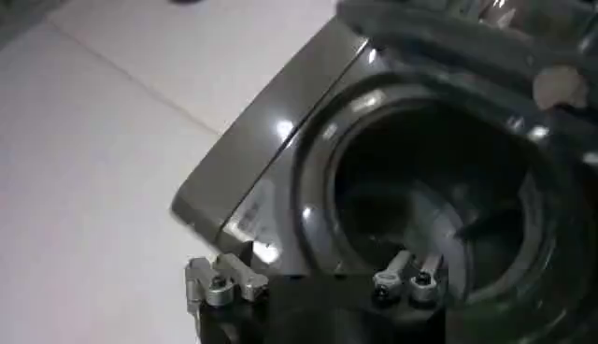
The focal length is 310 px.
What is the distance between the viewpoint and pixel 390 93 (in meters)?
0.668

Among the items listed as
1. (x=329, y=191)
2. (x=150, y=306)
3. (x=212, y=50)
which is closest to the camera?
(x=329, y=191)

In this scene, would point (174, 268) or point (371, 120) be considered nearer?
point (371, 120)

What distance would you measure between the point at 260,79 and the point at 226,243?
149.9 cm

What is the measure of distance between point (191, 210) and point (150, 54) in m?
1.873

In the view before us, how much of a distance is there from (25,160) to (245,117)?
1825 mm

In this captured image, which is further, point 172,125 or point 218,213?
point 172,125

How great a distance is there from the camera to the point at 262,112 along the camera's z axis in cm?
72.3

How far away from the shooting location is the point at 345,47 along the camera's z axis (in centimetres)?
79.3

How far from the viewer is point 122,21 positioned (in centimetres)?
226.4

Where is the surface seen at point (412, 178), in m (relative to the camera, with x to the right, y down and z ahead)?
(0.251, 0.005, 0.687)

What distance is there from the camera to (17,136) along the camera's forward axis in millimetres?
1874

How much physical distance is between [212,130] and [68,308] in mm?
1098

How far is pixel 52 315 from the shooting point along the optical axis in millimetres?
1405

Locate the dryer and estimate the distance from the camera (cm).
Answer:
(272, 159), 67.0 cm

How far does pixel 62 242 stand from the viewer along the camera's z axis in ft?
5.096

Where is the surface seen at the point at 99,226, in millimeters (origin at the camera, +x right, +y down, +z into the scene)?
(-1029, 260, 1572)

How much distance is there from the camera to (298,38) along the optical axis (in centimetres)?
204.3
